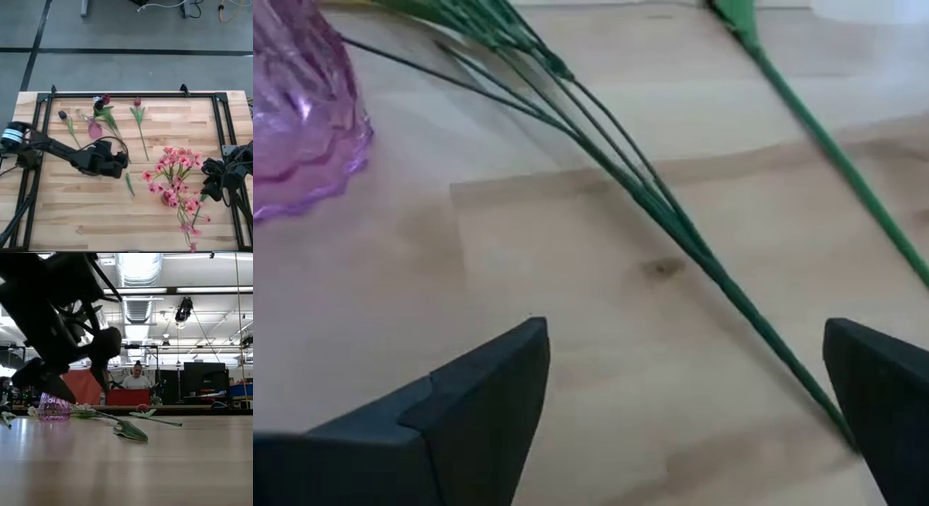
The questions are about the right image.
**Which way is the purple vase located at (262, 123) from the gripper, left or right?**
Left.

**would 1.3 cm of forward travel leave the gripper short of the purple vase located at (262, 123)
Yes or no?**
Yes.

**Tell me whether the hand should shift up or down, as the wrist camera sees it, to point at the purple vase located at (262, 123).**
Up.

